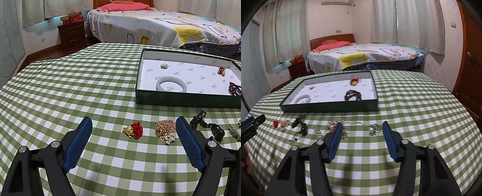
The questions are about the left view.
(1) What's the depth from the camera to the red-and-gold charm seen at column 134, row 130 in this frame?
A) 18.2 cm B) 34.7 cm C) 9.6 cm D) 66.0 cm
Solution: A
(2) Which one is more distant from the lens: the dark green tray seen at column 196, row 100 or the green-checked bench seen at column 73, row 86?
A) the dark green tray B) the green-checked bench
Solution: B
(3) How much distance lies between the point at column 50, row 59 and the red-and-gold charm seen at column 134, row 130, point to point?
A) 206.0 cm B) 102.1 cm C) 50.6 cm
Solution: A
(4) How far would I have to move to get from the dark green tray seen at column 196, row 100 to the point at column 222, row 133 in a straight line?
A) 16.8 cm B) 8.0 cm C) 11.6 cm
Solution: B
